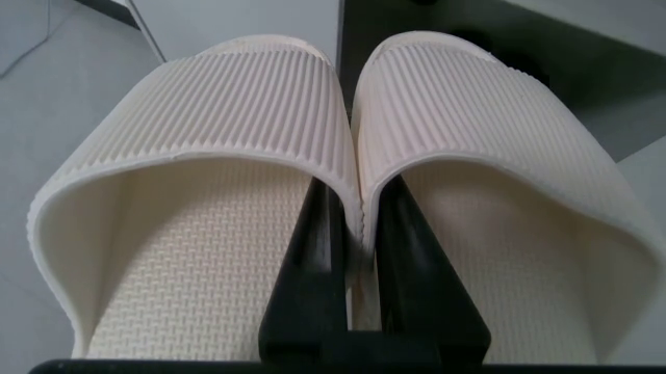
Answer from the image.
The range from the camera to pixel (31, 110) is 0.935 m.
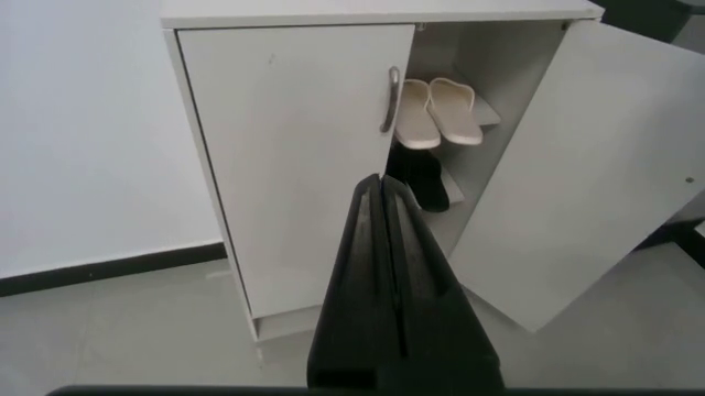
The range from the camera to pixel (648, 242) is 1.305 m.
